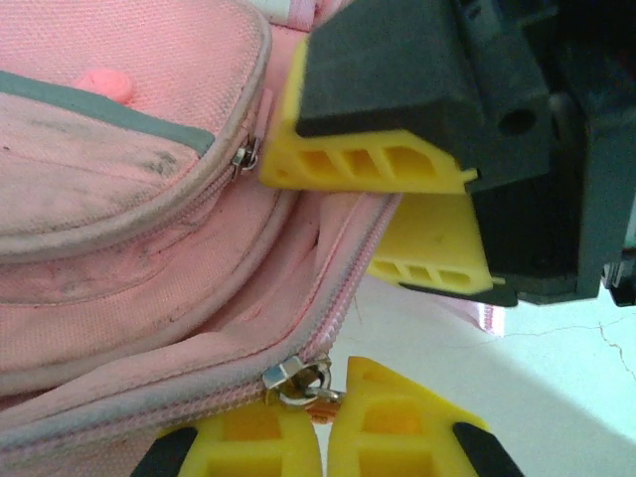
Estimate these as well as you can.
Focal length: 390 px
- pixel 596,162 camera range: 6.3 cm
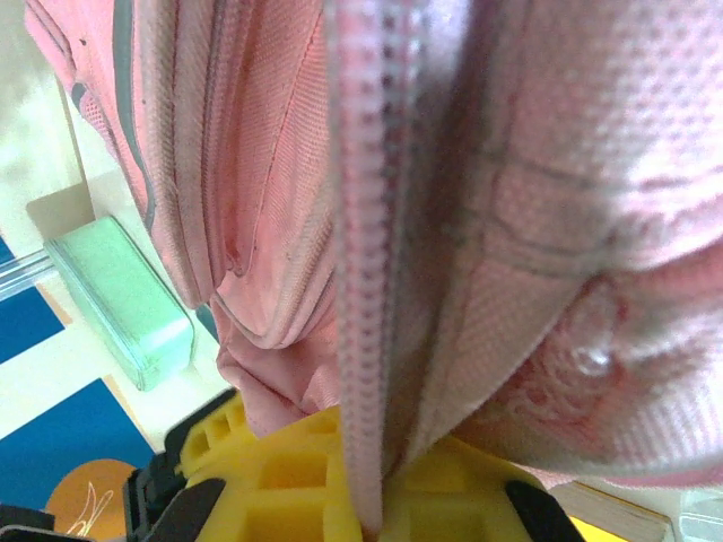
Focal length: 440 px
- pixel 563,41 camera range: 4.2 cm
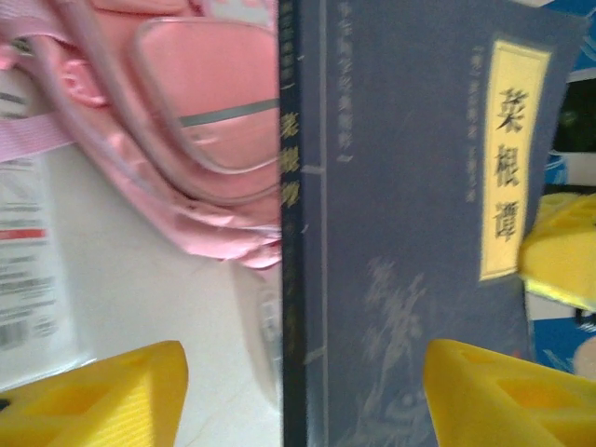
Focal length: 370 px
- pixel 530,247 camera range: 15.7 cm
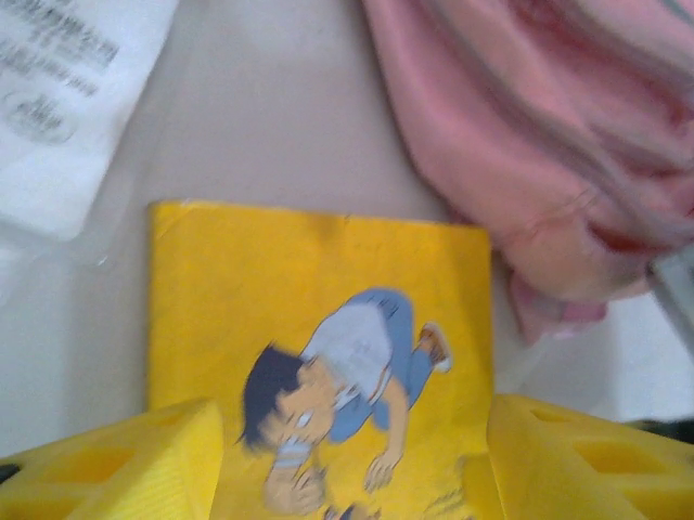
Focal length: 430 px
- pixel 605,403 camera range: 28.0 cm
